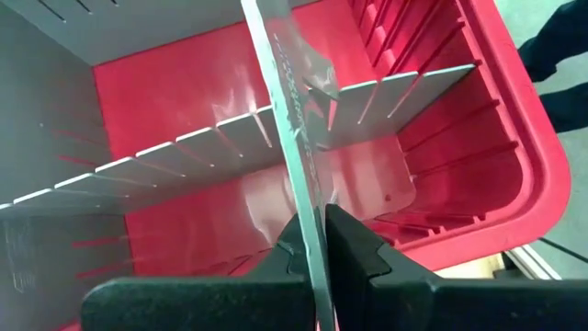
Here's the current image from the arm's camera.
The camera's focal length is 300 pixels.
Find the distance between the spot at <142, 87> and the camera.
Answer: Its depth is about 0.321 m.
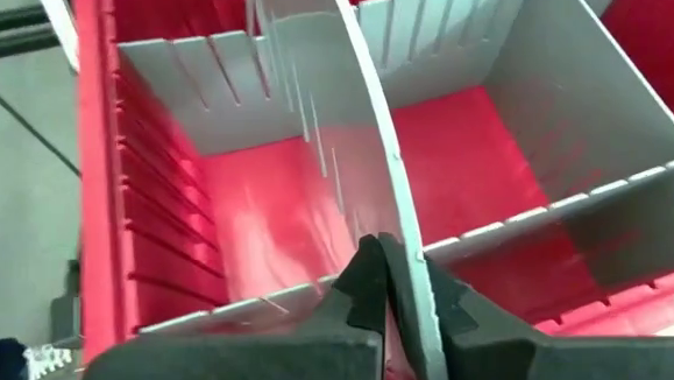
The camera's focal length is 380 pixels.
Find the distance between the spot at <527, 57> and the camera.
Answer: Its depth is about 0.313 m.
